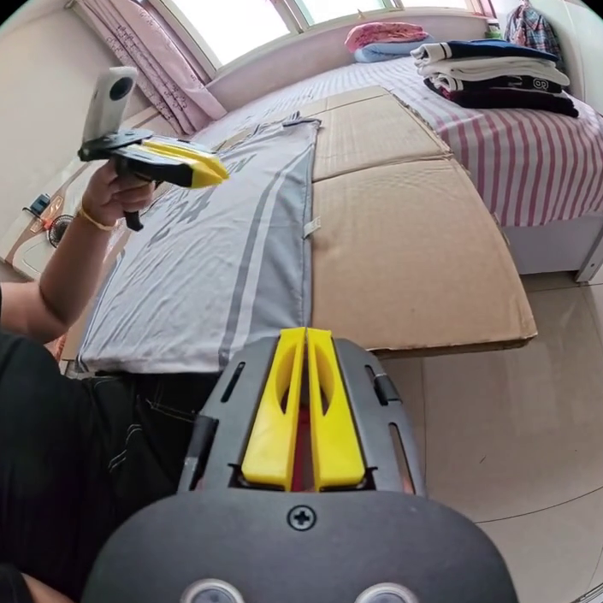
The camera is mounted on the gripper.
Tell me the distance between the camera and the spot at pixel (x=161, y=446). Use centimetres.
25.1
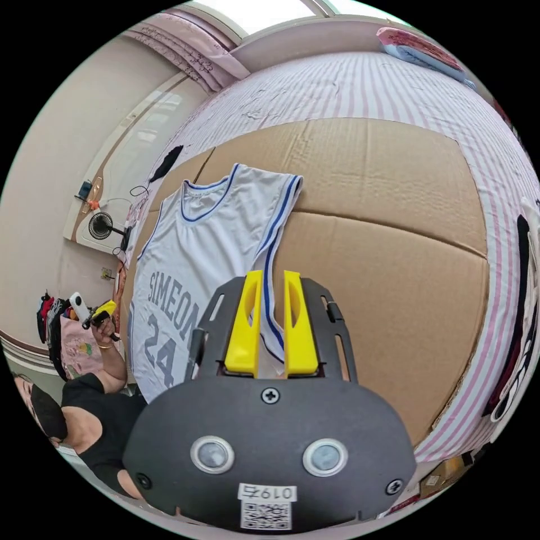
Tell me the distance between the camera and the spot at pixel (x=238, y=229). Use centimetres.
24.8
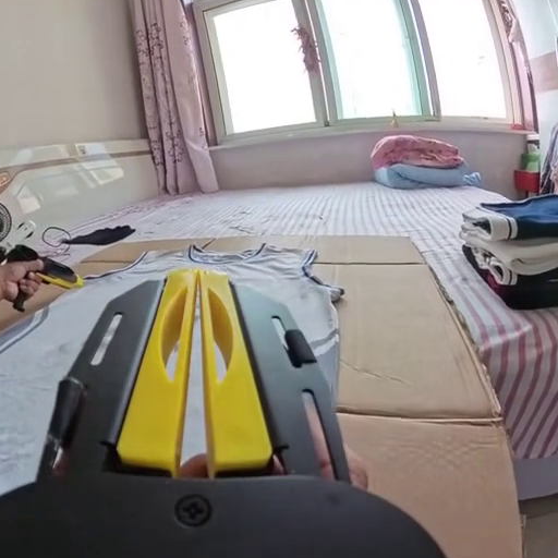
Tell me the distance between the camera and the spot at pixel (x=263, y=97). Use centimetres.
251.5
